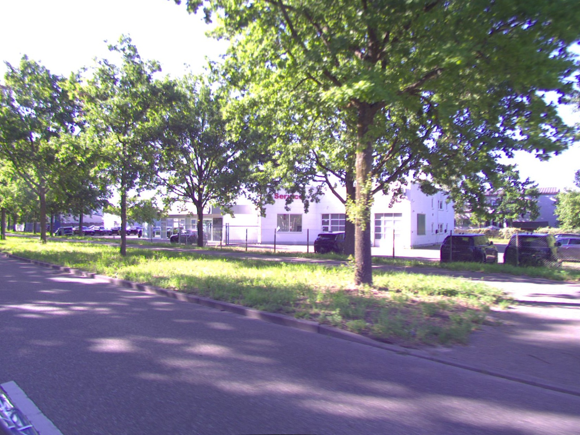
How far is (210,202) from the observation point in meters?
30.3

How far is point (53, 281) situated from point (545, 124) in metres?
12.2

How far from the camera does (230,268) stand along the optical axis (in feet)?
39.5

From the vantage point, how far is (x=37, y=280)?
400 inches

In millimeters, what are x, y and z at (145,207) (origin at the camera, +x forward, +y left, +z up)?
(28875, 11635, 751)

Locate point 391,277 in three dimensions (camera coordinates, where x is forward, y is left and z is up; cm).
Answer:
(961, -268, -154)

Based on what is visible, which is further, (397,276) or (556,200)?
(556,200)

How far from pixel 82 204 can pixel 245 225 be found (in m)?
18.0

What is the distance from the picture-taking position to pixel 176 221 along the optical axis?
60747 mm

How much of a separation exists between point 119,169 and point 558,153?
14702 millimetres

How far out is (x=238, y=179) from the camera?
64.1 feet

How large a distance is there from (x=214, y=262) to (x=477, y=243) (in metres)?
11.8

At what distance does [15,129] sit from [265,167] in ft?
49.0

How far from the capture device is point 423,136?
13788 millimetres

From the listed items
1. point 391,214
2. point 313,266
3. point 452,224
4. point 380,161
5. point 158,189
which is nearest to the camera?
point 313,266

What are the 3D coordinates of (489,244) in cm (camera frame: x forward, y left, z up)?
(1895, -1029, -137)

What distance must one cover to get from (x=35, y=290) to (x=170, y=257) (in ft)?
24.1

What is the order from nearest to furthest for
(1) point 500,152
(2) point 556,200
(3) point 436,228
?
(1) point 500,152 → (3) point 436,228 → (2) point 556,200

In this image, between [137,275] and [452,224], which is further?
[452,224]

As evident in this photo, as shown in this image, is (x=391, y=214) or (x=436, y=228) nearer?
(x=391, y=214)

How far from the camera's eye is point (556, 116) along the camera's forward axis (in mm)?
6879

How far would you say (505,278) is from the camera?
33.0ft

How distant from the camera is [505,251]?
16225 mm
